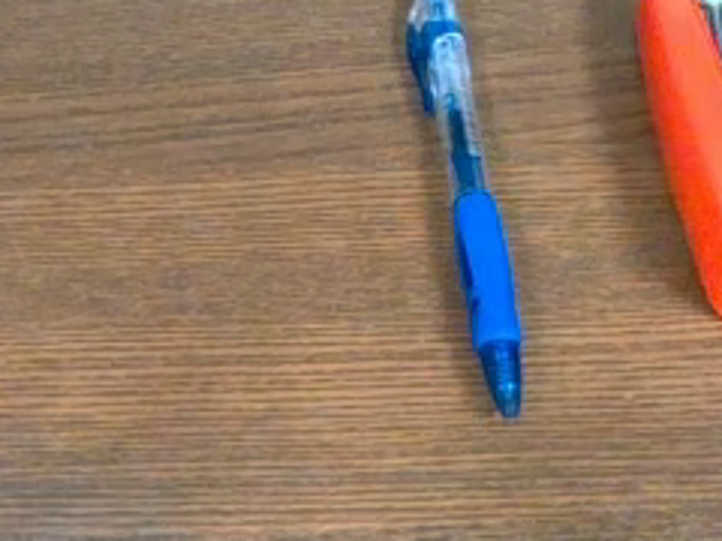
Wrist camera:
<question>What distance separates the spot at pixel <353, 88> from the camera, in cm? Answer in a sentence.</question>
<answer>The spot at pixel <353, 88> sits 27.5 cm from the camera.</answer>
<question>How far is the spot at pixel <386, 356> located from the spot at pixel <612, 467>, in cm? Answer in a sentence.</question>
<answer>Taking depth into account, the spot at pixel <386, 356> and the spot at pixel <612, 467> are 5.6 cm apart.</answer>
<question>I'm checking: the spot at pixel <386, 356> further than 60 cm from the camera?</question>
<answer>No</answer>
<question>When you look at this photo, can you tell me which of the two, the spot at pixel <609, 55> or the spot at pixel <612, 467>, is positioned farther away from the camera that took it? Answer in a sentence.</question>
<answer>Between the spot at pixel <609, 55> and the spot at pixel <612, 467>, the one lying at greater depth is the spot at pixel <609, 55>.</answer>
